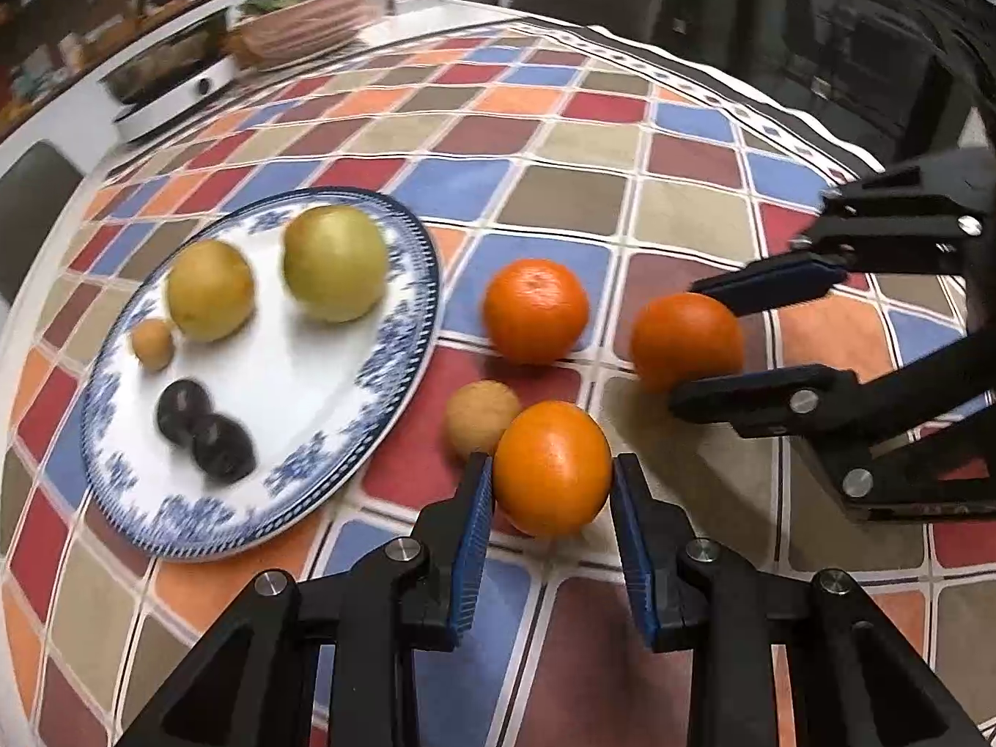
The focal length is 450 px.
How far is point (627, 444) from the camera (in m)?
0.16
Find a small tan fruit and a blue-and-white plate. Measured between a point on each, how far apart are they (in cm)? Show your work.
Small tan fruit: pixel (481, 408), depth ≈ 14.1 cm
Blue-and-white plate: pixel (314, 391), depth ≈ 16.5 cm
Offset across the image ≈ 7.4 cm
Depth offset = 16.5 - 14.1 = 2.4 cm
Total distance = √(offset across the image² + depth offset²) = √(7.4² + 2.4²) = 7.8 cm
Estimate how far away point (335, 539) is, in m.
0.13
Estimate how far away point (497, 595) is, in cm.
12.5
